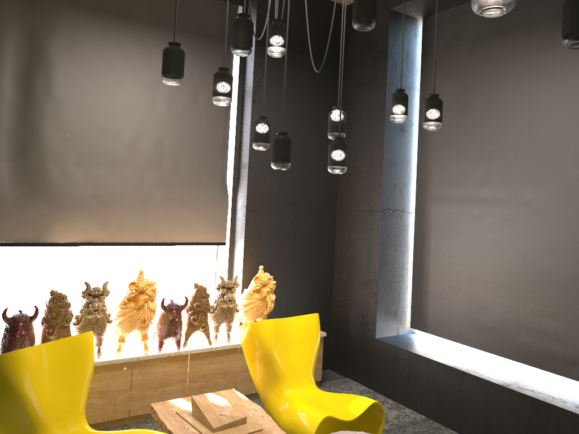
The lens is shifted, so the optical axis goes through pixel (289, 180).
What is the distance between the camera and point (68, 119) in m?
4.13

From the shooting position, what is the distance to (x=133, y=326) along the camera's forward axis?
376 cm

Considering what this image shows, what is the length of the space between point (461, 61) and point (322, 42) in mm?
1450

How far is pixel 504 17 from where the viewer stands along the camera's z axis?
4317 mm

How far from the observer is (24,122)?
13.0ft

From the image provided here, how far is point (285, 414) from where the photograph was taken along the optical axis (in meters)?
3.44

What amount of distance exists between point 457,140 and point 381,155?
28.0 inches

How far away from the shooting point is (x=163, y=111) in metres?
4.58

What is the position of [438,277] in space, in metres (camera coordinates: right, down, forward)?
(1.41, 0.92, 4.73)

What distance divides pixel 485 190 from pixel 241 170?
2.26 meters

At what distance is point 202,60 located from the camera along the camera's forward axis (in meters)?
4.80

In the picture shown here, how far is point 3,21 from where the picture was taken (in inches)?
153

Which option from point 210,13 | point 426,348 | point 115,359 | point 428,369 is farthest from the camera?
point 210,13

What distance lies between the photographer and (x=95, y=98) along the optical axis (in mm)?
4252

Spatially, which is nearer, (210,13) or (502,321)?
(502,321)

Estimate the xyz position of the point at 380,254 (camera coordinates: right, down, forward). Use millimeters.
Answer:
(873, 705, 4812)

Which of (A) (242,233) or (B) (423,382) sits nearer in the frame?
(B) (423,382)

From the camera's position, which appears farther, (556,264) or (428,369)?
(428,369)

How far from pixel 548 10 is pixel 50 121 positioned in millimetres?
4094

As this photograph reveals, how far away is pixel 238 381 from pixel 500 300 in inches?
91.4

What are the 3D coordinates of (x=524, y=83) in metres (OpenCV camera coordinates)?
(1.94, -0.80, 4.12)

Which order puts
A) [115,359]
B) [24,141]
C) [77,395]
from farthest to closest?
[24,141]
[115,359]
[77,395]

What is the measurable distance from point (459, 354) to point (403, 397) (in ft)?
2.06
